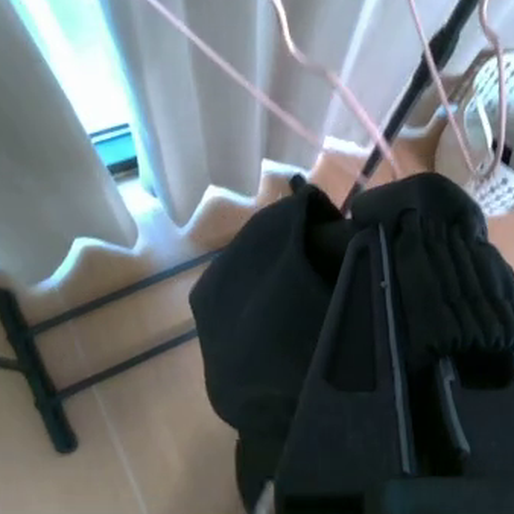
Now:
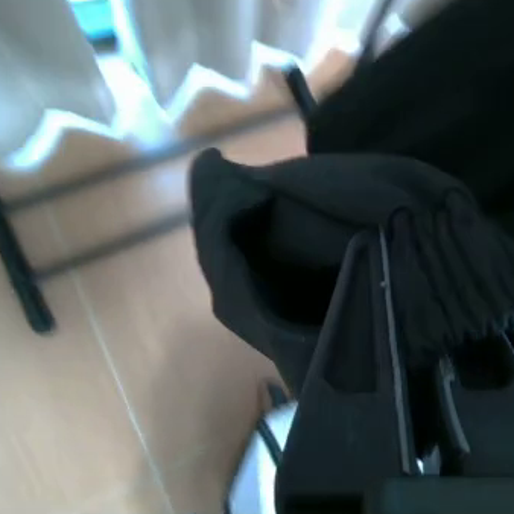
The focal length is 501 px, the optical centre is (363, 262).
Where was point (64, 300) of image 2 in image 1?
[86, 417]
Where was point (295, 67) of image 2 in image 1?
[299, 177]
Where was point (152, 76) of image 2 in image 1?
[167, 196]
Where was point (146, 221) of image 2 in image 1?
[164, 333]
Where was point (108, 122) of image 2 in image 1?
[127, 242]
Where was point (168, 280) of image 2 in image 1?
[186, 389]
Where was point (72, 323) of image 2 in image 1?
[93, 439]
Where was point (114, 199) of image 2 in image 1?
[133, 314]
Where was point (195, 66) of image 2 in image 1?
[210, 187]
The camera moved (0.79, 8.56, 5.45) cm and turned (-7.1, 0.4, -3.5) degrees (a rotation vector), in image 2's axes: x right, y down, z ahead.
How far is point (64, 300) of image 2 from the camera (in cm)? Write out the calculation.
Same point in image 1: (86, 417)
Lens distortion: small
With the camera's turn undone = (86, 417) rotated by (7.1, -0.4, 3.5) degrees = (82, 335)
Shift in y = 335 - 300 = 35 px
Pixels from centre = 335 - 262 = 73 px
Depth = (focal length · move down - pixels from centre · move ahead) / shift = (501 · 8.56 - 73 · 5.45) / 35 = (4288.56 - 397.85) / 35 = 3890.71 / 35 = 111.2 cm
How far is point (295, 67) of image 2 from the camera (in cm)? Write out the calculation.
Same point in image 1: (299, 177)
Lens distortion: small
With the camera's turn undone = (299, 177) rotated by (7.1, -0.4, 3.5) degrees = (301, 107)
Shift in y = 107 - 67 = 40 px
Pixels from centre = 107 - 262 = -155 px
Depth = (focal length · move down - pixels from centre · move ahead) / shift = (501 · 8.56 - (-155) · 5.45) / 40 = (4288.56 - (-844.75)) / 40 = 5133.31 / 40 = 128.3 cm
